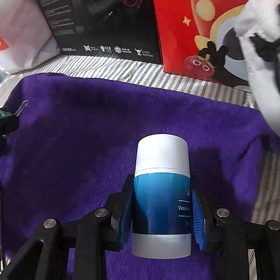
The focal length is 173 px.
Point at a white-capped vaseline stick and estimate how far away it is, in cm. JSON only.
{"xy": [162, 197], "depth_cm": 8.8}
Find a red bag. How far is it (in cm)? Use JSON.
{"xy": [214, 1], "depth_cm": 10.1}
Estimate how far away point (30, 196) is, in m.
0.143
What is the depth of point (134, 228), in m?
0.087
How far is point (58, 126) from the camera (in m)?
0.182
